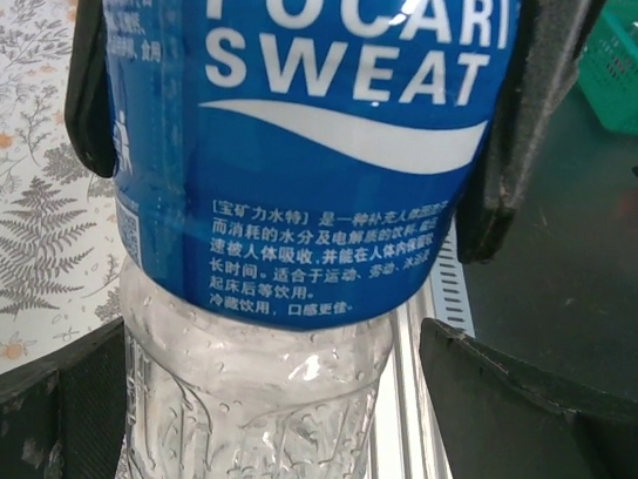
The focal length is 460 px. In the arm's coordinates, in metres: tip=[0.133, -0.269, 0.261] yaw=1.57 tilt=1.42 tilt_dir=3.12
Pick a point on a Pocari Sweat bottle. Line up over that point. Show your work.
Pocari Sweat bottle: at (301, 126)
Where the gripper would land: (238, 458)
Offset right in the picture ~ -0.011 m (measured parallel to the ground, though from here the point appears right of the landing spot)
Offset up in the picture ~ -0.022 m (measured parallel to the ground, though from here the point appears above the landing spot)
Picture right, in the arm's axes = (cos(yaw), sin(yaw)) = (cos(1.57), sin(1.57)) = (0.001, 1.000)
Picture up, in the arm's axes = (-sin(yaw), cos(yaw)) = (-1.000, 0.001)
Move = offset right * picture right + offset up * picture up = -0.011 * (0.001, 1.000) + (-0.022) * (-1.000, 0.001) = (0.022, -0.011) m
New position = tip + move = (0.133, -0.269) + (0.022, -0.011) = (0.155, -0.280) m
Length of the move = sqrt(0.022**2 + (-0.011)**2) = 0.025 m
Lined up to begin with (within 0.02 m)? 0.025 >= 0.02, so no
